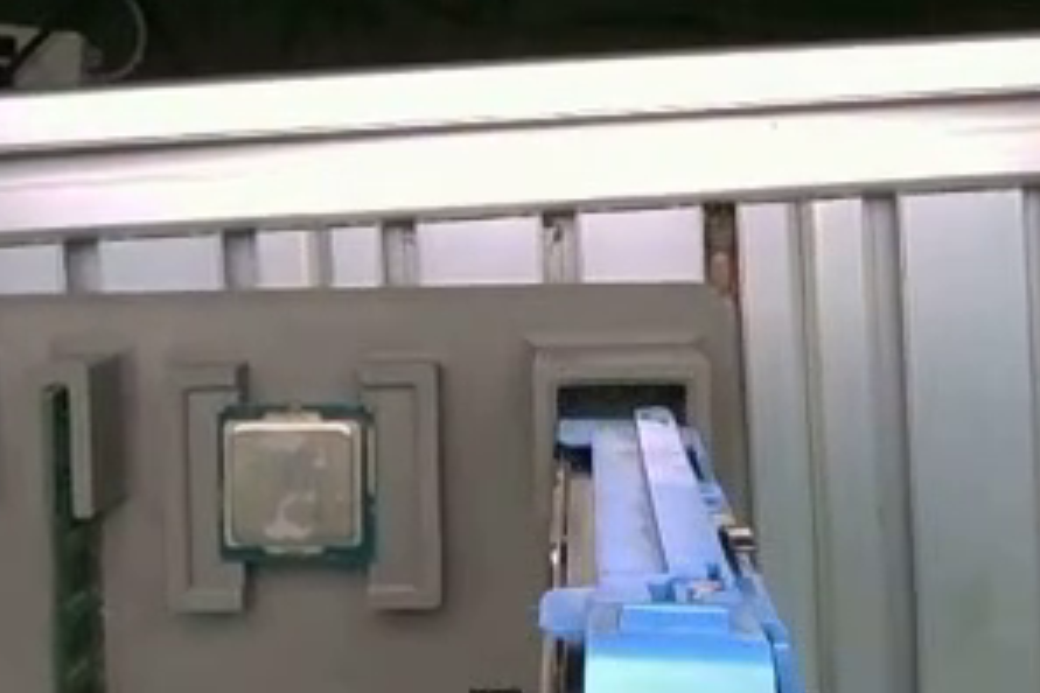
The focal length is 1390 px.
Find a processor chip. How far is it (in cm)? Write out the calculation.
Location: (295, 498)
Opposite edges: (294, 411), (294, 554)
Apparent size = 554 - 411 = 143 px
Actual size ~ 3.4 cm
Distance from the camera = focal length * actual size / apparent size = 1390 * 3.4 / 143 = 33.0 cm
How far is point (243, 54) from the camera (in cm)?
118.8
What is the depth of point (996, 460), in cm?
34.7
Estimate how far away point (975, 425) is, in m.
0.347
